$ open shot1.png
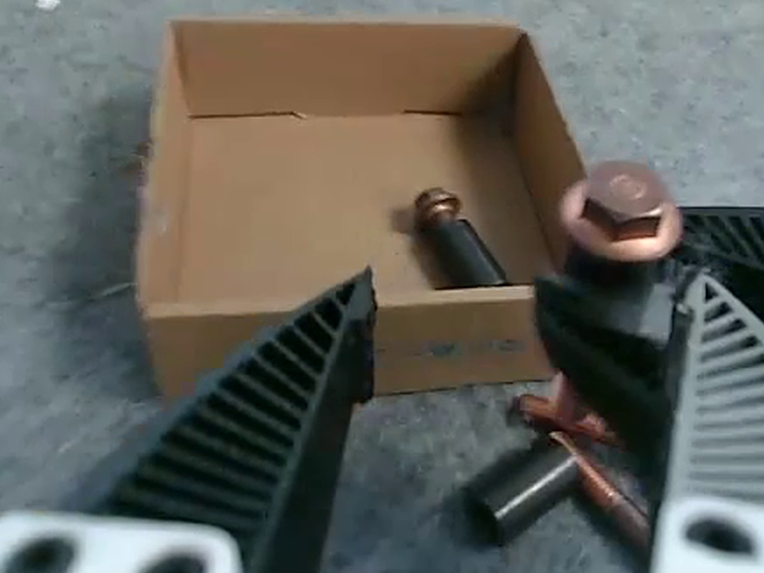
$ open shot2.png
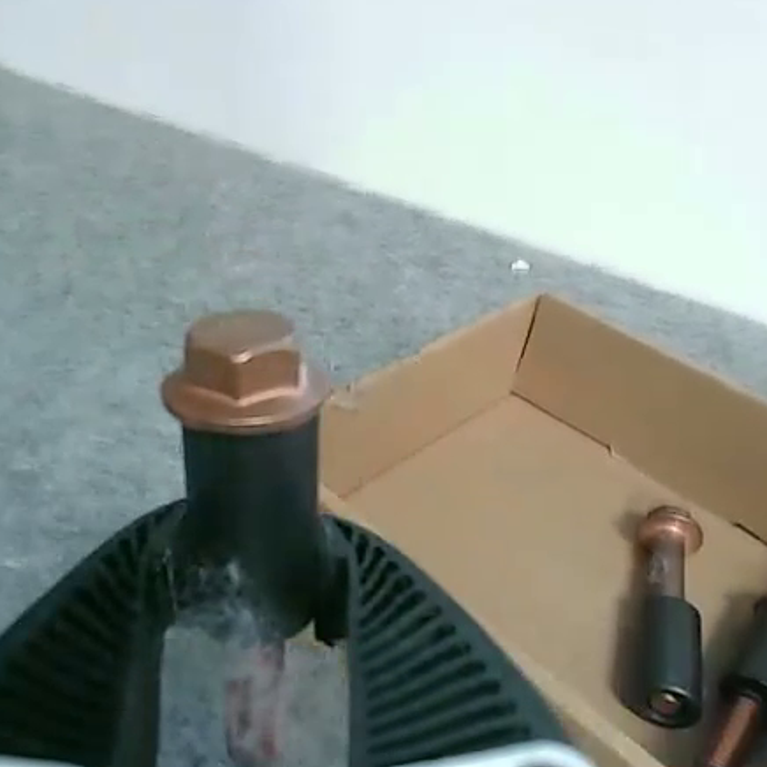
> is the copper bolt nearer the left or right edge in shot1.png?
Right.
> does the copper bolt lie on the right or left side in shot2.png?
Left.
